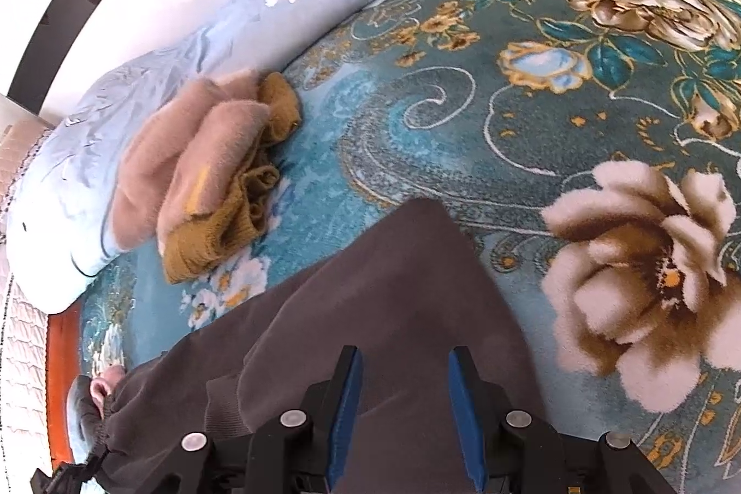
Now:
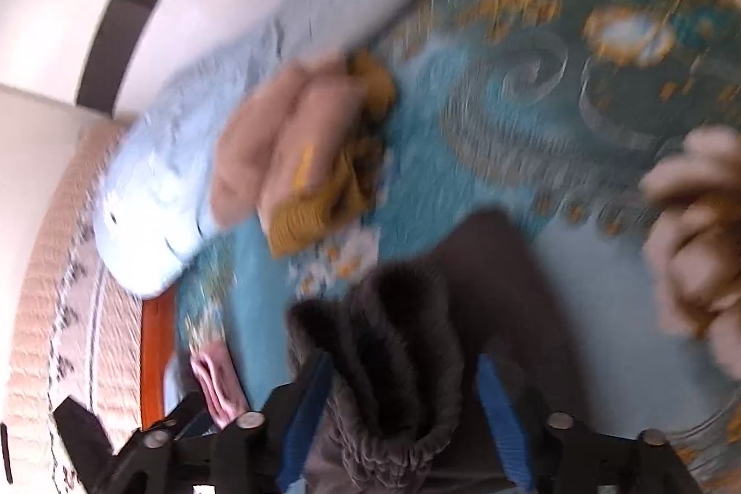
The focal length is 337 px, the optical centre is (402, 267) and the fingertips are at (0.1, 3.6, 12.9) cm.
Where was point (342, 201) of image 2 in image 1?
[232, 228]
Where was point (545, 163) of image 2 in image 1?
[440, 193]
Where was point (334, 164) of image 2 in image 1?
[228, 188]
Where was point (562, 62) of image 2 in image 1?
[469, 92]
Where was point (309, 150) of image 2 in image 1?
[205, 171]
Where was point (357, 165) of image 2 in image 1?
[251, 190]
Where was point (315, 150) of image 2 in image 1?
[211, 172]
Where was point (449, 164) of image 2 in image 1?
[343, 192]
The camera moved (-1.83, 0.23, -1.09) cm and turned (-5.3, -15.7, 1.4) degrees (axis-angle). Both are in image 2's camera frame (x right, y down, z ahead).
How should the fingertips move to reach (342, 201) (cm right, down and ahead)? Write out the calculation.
Same point in image 1: (232, 228)
Lens distortion: too large to triangulate
Estimated depth ≈ 33.4 cm
Right of the camera ≈ -6.1 cm
Down from the camera ≈ -6.6 cm
Offset = (right, down, depth) − fingertips = (-6.1, -6.6, 33.4) − (0.1, 3.6, 12.9) = (-6.2, -10.2, 20.5) cm
Would closing now pinch that exact spot? no
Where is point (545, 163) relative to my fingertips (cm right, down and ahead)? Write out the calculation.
Same point in image 1: (440, 193)
Lens distortion: too large to triangulate
Estimated depth ≈ 22.5 cm
Right of the camera ≈ 10.6 cm
Down from the camera ≈ -7.6 cm
Offset = (right, down, depth) − fingertips = (10.6, -7.6, 22.5) − (0.1, 3.6, 12.9) = (10.5, -11.2, 9.6) cm
Would closing now pinch that exact spot? no
